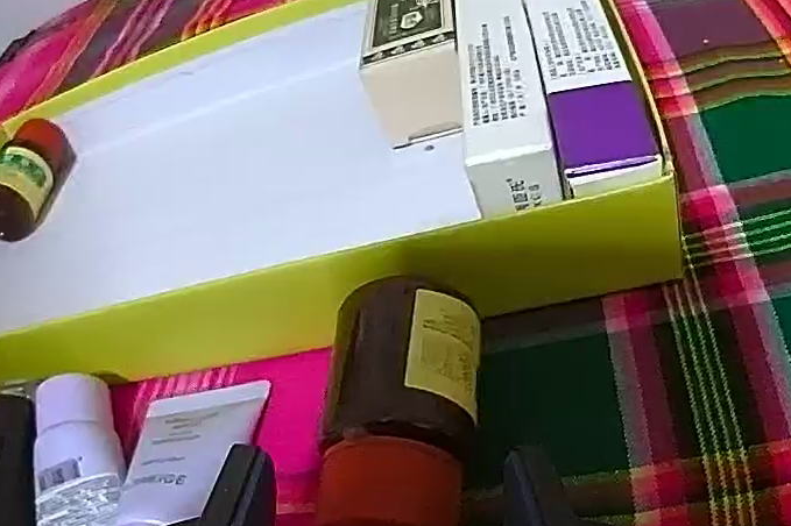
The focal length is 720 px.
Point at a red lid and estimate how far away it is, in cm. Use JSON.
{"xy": [390, 502], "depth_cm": 12.2}
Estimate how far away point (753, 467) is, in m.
0.128
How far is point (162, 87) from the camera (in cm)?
29.6
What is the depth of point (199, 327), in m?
0.183
